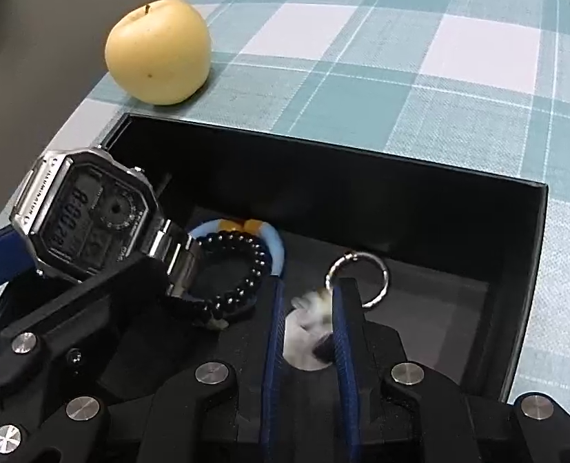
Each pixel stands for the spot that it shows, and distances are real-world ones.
Distance of pixel <90, 219> relative to pixel <396, 461>?

9.9 cm

How far is pixel <442, 460> from where the picture was taken?

5.8 cm

Give the 3D distance separating pixel <491, 455> and pixel <442, 460>.

1.7 cm

camera to pixel <494, 282> distance pls

15.7 cm

Camera-to-pixel <85, 34> range?

36.0 cm

is pixel <182, 140> closer than 6.9 cm to the camera
Write 1 for yes and 0 for no.

0

Who is nearer to the camera, pixel <491, 455> or pixel <90, 219>?

Pixel <491, 455>

What distance is pixel <396, 461> from the camera at?

7.0 cm

